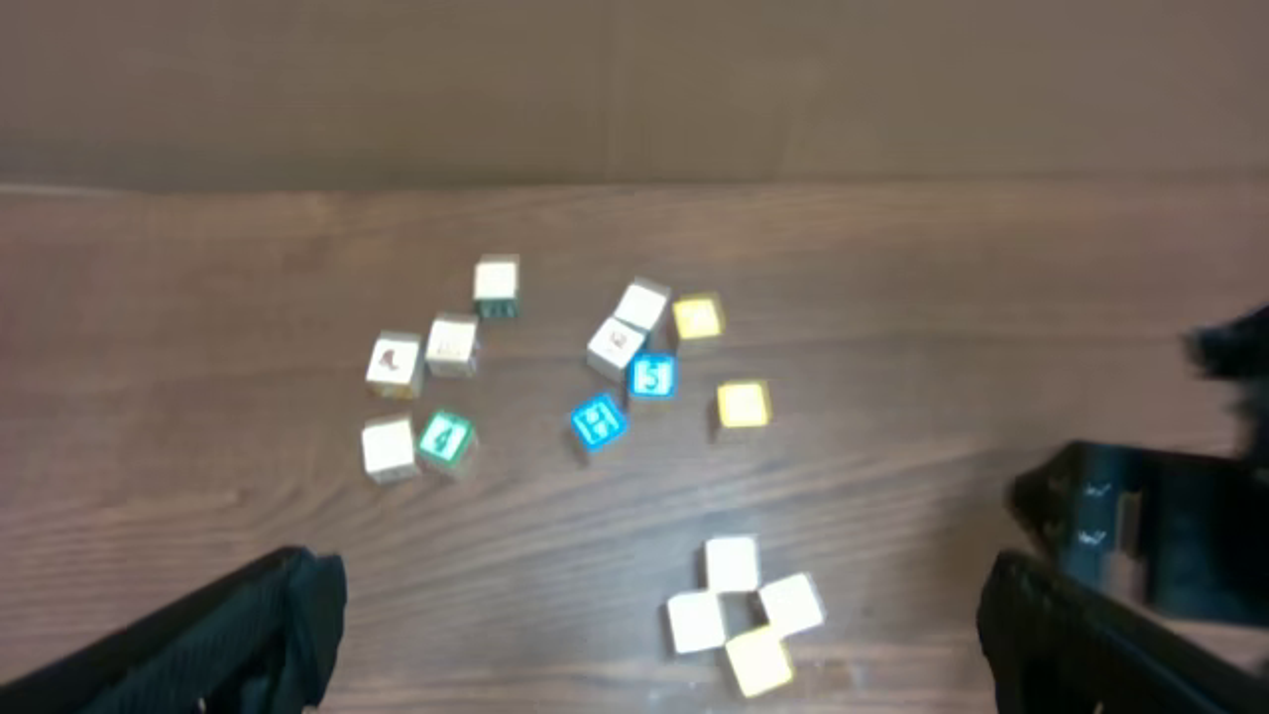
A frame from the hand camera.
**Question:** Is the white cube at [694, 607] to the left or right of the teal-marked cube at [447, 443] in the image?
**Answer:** right

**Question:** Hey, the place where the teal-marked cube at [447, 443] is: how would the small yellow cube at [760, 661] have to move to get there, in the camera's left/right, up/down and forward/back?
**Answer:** left: 19.4 centimetres, then up: 12.0 centimetres, then forward: 4.6 centimetres

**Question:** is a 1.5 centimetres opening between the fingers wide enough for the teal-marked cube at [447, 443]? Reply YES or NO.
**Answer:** NO

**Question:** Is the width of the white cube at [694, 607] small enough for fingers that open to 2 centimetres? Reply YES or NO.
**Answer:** NO

